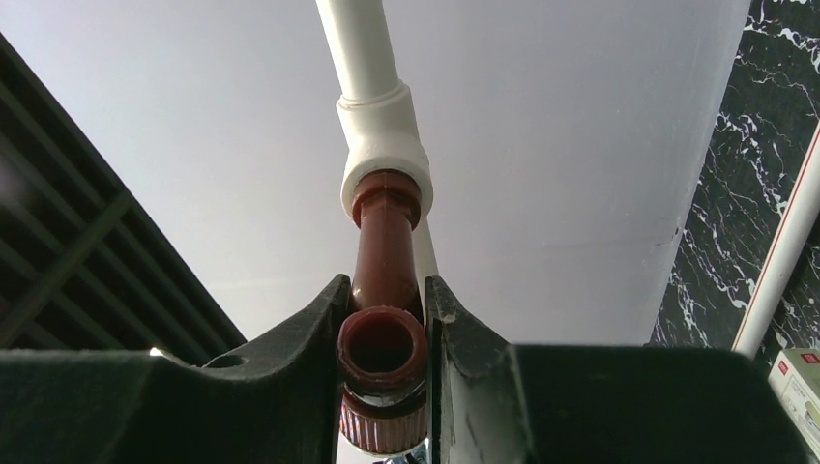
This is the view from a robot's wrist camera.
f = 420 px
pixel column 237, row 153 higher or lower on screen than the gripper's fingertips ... Higher.
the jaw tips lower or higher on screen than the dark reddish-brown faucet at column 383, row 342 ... Higher.
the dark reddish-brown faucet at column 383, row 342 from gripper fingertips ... 2 in.
